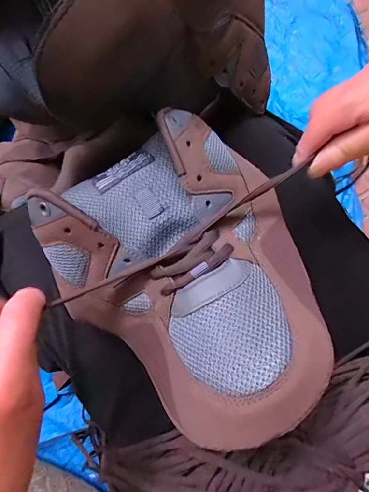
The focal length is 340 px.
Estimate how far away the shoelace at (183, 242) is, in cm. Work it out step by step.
Edge pixels: (49, 307), (312, 159)
Real size ≈ 18.2 cm
Size in pixels = √((312 − 49)² + (307 − 159)²) = 302 px
Depth = focal length × real size ÷ size in pixels = 340 × 18.2 ÷ 302 = 20.5 cm
